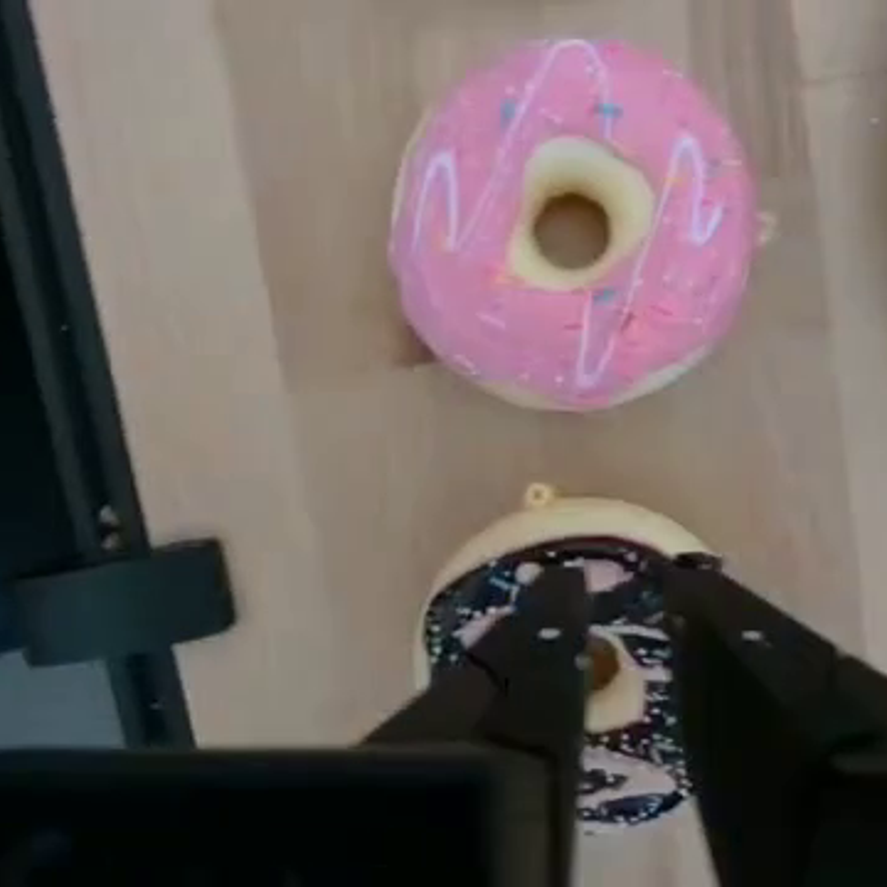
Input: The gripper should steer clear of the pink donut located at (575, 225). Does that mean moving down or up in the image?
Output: down
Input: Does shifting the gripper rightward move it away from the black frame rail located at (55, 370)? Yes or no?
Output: Yes.
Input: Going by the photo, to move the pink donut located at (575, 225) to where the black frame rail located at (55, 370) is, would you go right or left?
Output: left
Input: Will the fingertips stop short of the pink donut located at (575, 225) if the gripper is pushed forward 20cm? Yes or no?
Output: No.
